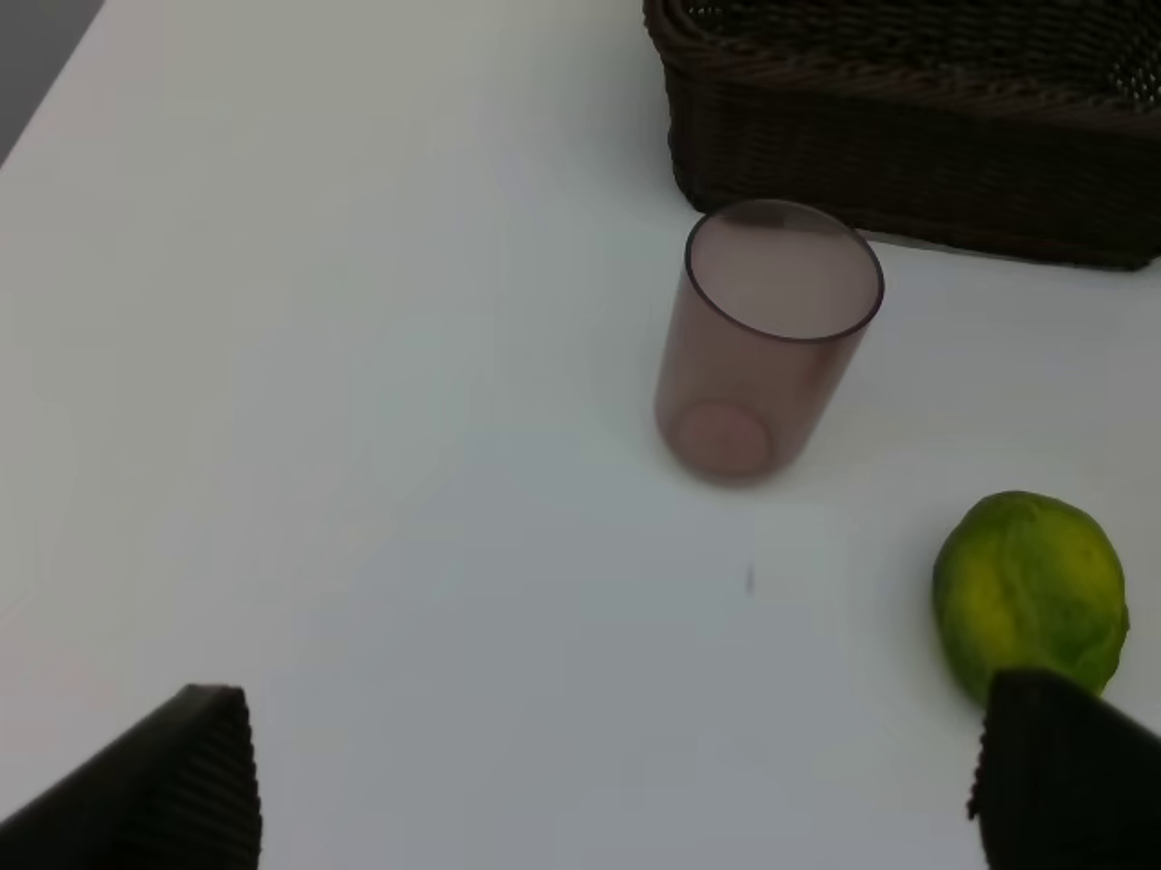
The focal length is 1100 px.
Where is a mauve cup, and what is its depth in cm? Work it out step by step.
Location: (780, 290)
Opposite edges: (742, 481), (797, 206)
Apparent size = sqrt((797 - 742)**2 + (481 - 206)**2) = 280 px
True size ~ 10.6 cm
Depth = focal length * true size / apparent size = 1100 * 10.6 / 280 = 41.6 cm
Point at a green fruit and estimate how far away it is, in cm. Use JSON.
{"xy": [1029, 579], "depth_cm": 36.2}
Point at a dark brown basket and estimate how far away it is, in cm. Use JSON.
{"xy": [985, 125], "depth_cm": 45.9}
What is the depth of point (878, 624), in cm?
40.6
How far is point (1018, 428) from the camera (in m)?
0.469
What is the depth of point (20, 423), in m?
0.418
